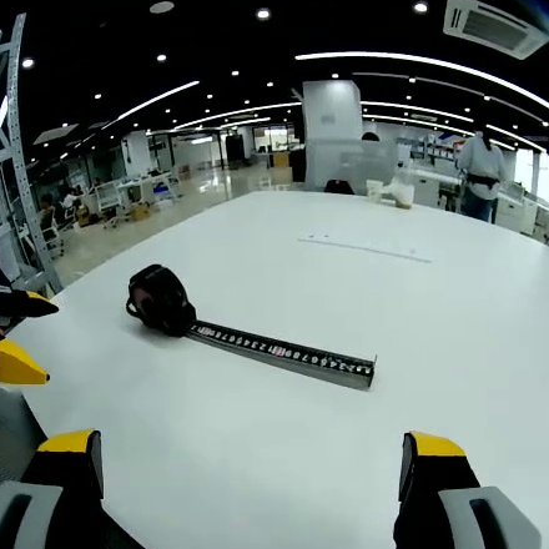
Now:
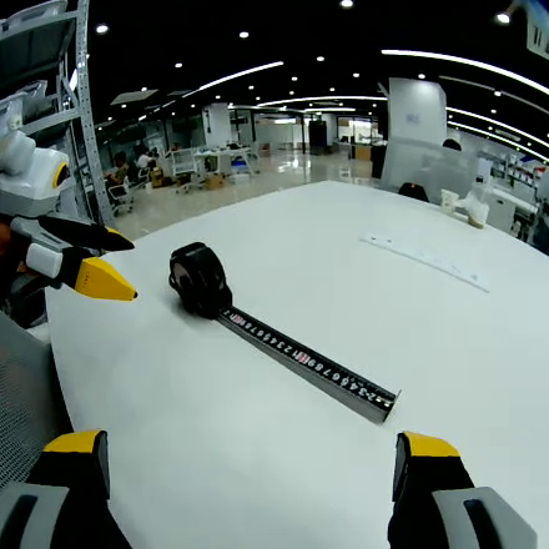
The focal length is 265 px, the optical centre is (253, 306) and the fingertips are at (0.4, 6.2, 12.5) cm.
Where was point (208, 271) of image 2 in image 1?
[170, 289]
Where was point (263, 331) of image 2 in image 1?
[234, 336]
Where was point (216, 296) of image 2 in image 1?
[181, 313]
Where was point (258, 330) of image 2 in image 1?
[229, 336]
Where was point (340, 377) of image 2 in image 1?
[318, 359]
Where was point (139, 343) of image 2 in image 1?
[111, 372]
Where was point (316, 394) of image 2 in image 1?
[299, 380]
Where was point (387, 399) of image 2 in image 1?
[366, 367]
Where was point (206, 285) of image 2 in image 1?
[170, 303]
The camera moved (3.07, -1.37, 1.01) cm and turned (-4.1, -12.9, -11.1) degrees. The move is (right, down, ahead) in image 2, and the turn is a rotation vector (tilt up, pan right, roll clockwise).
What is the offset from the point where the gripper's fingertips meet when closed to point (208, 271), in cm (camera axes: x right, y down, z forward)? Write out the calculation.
In image 1: (170, 289)
Lens distortion: too large to triangulate
Depth ≈ 31.3 cm
Right of the camera = (x - centre x) × depth / focal length = (208 - 253) × 31.3 / 265 = -5.3 cm
Down from the camera = (y - centre y) × depth / focal length = (271 - 306) × 31.3 / 265 = -4.1 cm
From the fingertips = (right, down, depth) - fingertips = (-5.3, -4.1, 31.3) - (0.4, 6.2, 12.5) = (-5.7, -10.3, 18.8) cm
Between the fingers? no
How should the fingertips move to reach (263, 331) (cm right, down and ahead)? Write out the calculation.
In image 1: (234, 336)
Lens distortion: small
Corrected for the turn = (234, 336) rotated by (4.1, 12.9, 11.1) degrees = (290, 319)
Disparity in x = 290 - 263 = 27 px
Pixels from centre = 290 - 253 = 37 px
Depth = (focal length × move right - pixels from centre × move ahead) / disparity = (265 × 3.07 - 37 × 1.01) / 27 = (813.55 - 37.37) / 27 = 776.18 / 27 = 28.7 cm
Right of the camera = (x - centre x) × depth / focal length = (263 - 253) × 28.7 / 265 = 1.1 cm
Down from the camera = (y - centre y) × depth / focal length = (331 - 306) × 28.7 / 265 = 2.7 cm
From the fingertips = (right, down, depth) - fingertips = (1.1, 2.7, 28.7) - (0.4, 6.2, 12.5) = (0.7, -3.5, 16.2) cm
Between the fingers? no
